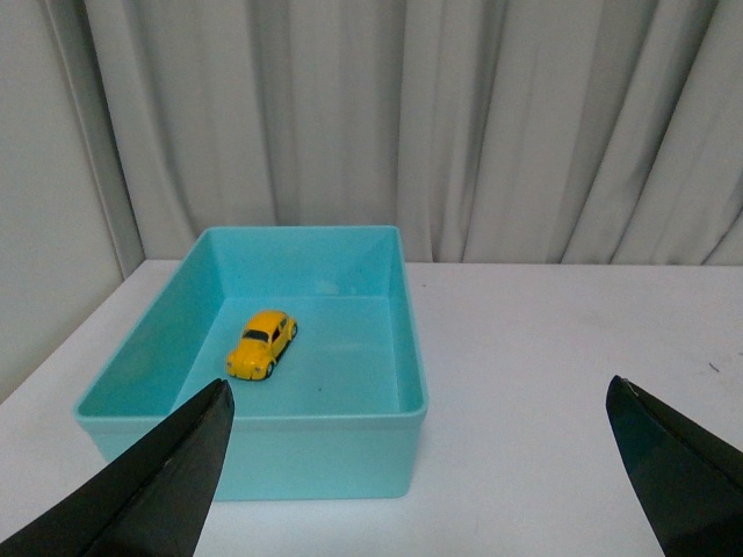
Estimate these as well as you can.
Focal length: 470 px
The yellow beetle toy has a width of 42 millimeters.
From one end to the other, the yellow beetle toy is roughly 82 millimeters.
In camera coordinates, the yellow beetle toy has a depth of 459 millimeters.
